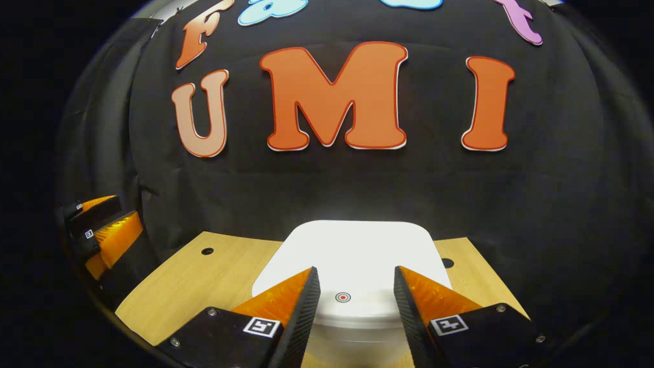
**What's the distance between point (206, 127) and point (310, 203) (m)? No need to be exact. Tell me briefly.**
About 0.43 m.

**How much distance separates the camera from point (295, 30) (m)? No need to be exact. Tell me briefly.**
0.37 m or so.

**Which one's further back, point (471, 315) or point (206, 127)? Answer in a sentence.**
That's point (206, 127).

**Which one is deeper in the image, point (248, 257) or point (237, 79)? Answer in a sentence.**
Point (248, 257) is deeper.

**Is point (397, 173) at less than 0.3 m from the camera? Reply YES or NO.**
NO

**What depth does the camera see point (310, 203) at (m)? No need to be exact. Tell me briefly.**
Roughly 0.60 m from the viewpoint.

